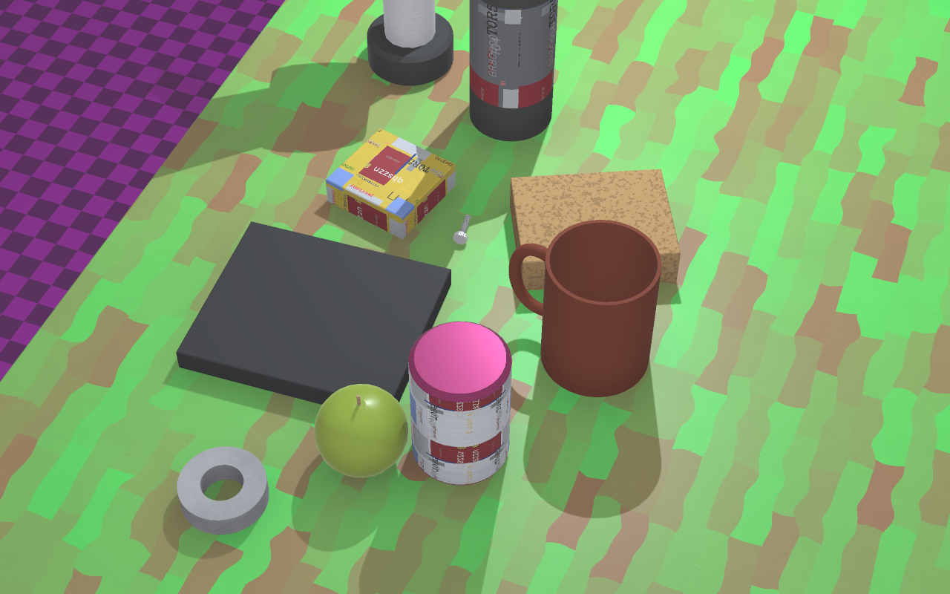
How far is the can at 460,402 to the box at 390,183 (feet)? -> 1.0
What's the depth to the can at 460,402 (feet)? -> 3.6
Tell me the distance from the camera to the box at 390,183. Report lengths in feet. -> 4.5
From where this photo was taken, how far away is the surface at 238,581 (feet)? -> 3.7
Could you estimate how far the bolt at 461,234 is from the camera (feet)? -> 4.4
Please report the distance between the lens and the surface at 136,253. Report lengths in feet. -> 4.4
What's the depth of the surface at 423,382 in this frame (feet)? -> 3.7
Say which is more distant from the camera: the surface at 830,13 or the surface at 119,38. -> surface at 119,38
